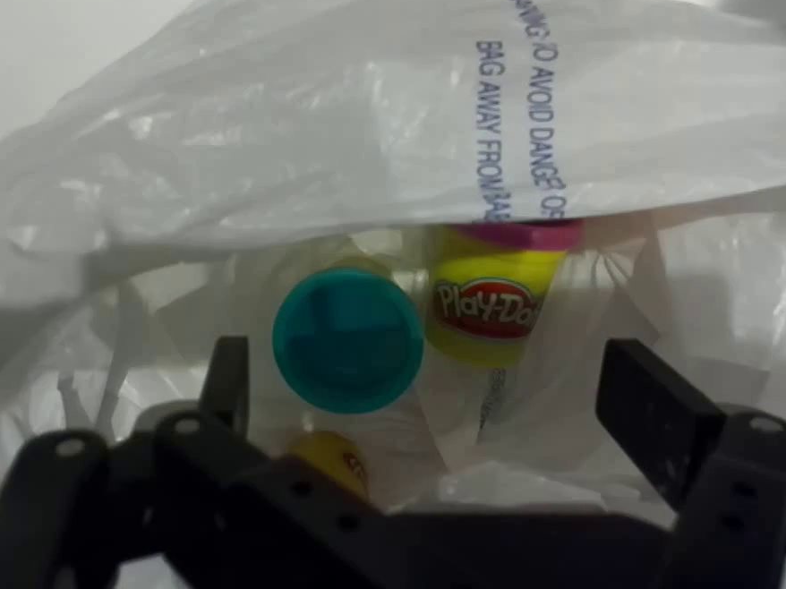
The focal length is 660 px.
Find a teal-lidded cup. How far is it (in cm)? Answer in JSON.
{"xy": [346, 326], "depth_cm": 23.2}
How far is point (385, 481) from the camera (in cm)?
28.7
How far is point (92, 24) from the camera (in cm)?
26.6
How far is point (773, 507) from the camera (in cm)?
8.7
